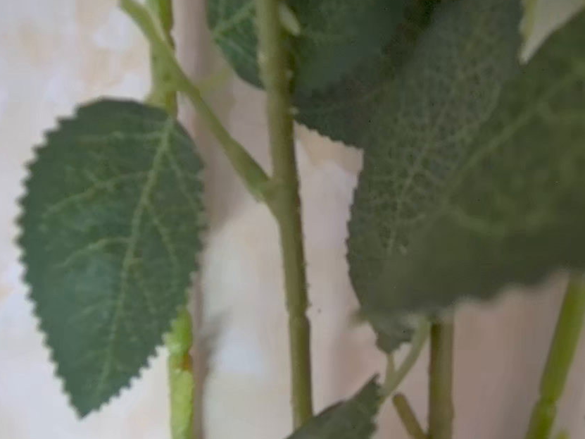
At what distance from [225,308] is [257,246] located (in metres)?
0.016

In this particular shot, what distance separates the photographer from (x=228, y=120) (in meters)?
0.116

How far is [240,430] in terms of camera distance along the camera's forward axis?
0.114 m

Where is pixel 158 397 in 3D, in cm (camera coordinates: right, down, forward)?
(-3.1, 4.1, 12.3)

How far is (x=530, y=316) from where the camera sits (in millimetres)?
85

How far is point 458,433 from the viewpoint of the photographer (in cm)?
9.1

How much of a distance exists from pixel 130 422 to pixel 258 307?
0.146ft

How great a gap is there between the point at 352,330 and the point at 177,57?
6.8 centimetres

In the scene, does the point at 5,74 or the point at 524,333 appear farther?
the point at 5,74

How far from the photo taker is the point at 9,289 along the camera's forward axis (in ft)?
0.465

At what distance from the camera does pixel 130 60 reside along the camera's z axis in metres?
0.127

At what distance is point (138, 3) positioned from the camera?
0.127 meters

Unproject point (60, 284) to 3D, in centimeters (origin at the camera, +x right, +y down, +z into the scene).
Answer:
(-3.5, 1.1, 8.7)

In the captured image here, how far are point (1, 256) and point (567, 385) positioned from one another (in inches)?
5.46

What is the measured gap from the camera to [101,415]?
130mm

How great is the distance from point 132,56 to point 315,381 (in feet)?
0.261

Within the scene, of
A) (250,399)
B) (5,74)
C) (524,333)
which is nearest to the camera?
(524,333)

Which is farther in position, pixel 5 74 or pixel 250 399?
pixel 5 74

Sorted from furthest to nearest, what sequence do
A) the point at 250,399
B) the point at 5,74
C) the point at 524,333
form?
1. the point at 5,74
2. the point at 250,399
3. the point at 524,333

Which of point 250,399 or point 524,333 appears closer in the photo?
point 524,333

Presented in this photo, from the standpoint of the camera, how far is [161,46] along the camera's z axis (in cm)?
12.2

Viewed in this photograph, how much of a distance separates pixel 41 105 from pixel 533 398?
0.425ft

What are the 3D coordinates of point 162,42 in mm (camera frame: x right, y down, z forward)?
(-25, -35, 122)
